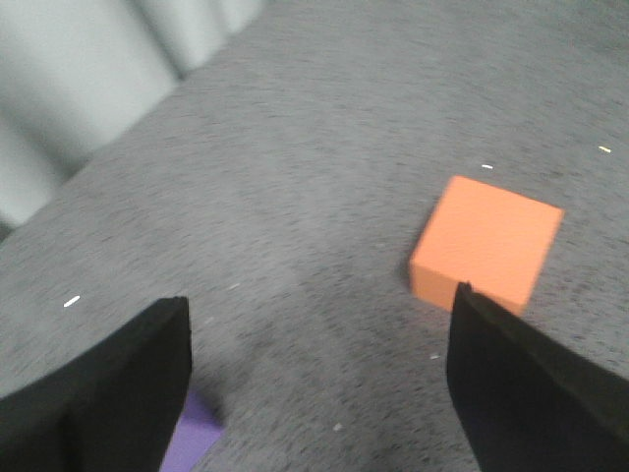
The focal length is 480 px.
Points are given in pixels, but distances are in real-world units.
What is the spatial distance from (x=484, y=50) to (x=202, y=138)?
248 millimetres

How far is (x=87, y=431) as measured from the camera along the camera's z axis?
0.068 meters

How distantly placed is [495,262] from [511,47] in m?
0.226

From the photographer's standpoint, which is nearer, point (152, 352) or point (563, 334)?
point (152, 352)

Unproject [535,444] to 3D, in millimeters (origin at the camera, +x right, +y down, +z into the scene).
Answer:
(35, 36, 77)

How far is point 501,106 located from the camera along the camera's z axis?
37.0 centimetres

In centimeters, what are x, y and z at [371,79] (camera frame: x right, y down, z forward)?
(4.8, -11.5, 41.3)

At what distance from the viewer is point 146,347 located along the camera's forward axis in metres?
0.086

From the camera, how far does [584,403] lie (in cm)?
6.7

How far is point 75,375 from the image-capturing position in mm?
74

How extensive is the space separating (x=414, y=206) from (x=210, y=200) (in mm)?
161

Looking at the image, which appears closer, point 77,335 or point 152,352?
point 152,352

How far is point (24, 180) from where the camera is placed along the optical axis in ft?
1.337

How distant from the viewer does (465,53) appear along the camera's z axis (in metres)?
0.404

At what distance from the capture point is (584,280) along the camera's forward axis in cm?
29.7

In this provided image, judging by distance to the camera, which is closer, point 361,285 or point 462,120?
point 361,285

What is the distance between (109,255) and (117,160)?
0.094m

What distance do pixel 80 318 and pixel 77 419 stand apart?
33.2cm

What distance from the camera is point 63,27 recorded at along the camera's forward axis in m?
0.365

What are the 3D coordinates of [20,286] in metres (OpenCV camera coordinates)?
(-0.235, 0.058, 0.387)

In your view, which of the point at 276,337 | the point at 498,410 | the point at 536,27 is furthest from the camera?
the point at 536,27

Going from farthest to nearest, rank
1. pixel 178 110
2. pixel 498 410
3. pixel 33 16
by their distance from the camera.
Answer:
1. pixel 178 110
2. pixel 33 16
3. pixel 498 410

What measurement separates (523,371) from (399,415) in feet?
0.729
